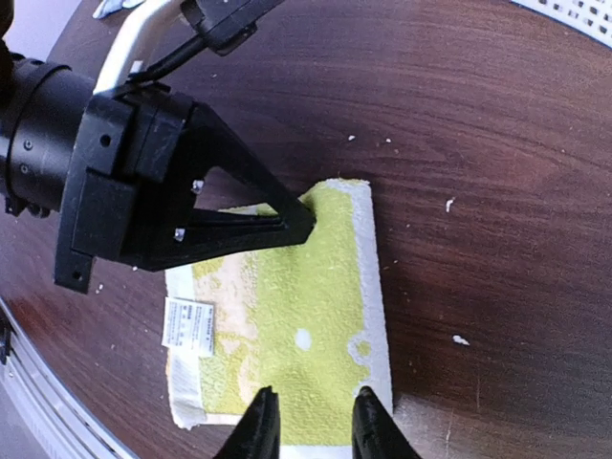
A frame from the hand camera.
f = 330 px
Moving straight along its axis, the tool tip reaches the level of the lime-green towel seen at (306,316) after 5.2 cm.
